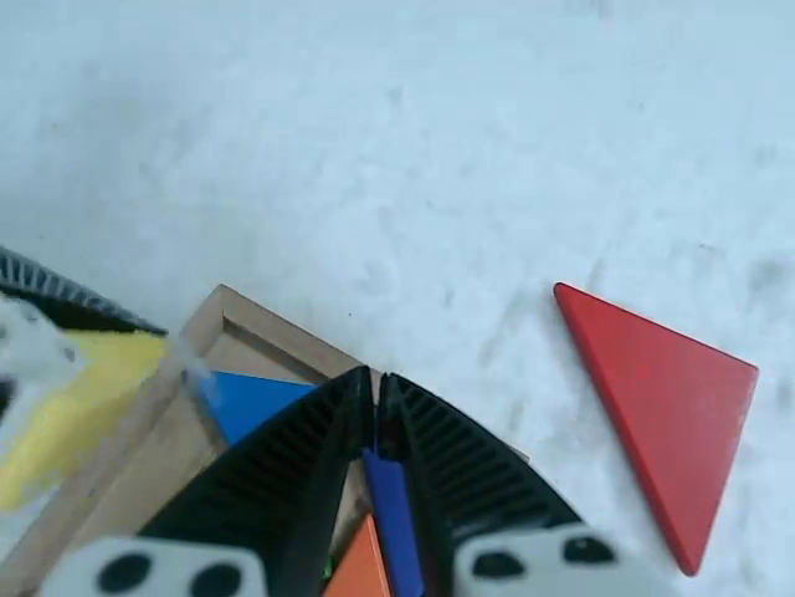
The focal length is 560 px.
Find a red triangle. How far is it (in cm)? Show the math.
Pixel: (652, 392)
Opposite edges: (617, 433), (757, 368)
Size in the image = √((757 − 617)² + (433 − 368)²) = 154 px
Real size ≈ 5.2 cm
Distance from the camera = focal length × real size / size in the image = 560 × 5.2 / 154 = 18.9 cm
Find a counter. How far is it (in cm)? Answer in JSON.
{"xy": [374, 124], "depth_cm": 23.9}
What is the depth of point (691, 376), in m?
0.187
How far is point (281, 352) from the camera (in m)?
0.196
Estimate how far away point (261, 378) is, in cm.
19.0
